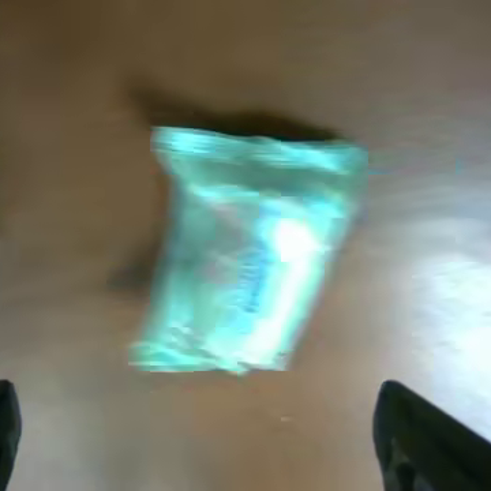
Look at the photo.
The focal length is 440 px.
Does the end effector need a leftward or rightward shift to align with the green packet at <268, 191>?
right
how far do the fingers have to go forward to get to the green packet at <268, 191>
9.7cm
